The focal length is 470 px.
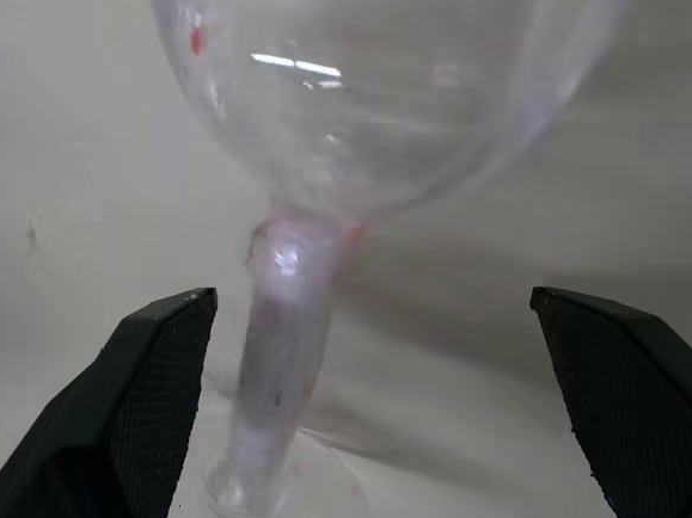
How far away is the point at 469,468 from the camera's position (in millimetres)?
148

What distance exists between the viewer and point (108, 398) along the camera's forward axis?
6.0cm

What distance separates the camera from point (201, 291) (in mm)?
97

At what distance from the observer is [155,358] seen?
2.75 inches

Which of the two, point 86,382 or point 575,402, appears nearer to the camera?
point 86,382

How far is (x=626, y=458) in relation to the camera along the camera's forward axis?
7.4cm

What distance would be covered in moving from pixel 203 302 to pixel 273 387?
0.05m

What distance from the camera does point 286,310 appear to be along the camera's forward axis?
12.0 centimetres

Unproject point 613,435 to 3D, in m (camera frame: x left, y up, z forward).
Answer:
(-0.043, -0.029, 0.078)

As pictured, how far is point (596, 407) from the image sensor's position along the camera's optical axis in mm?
82

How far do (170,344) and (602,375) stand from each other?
72mm

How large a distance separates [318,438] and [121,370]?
0.333 feet

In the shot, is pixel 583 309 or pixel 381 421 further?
pixel 381 421

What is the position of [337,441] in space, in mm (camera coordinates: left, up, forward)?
(3, -60, 154)

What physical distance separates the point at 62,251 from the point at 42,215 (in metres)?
0.01

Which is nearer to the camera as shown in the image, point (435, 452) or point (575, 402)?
point (575, 402)

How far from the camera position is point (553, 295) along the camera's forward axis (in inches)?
3.84
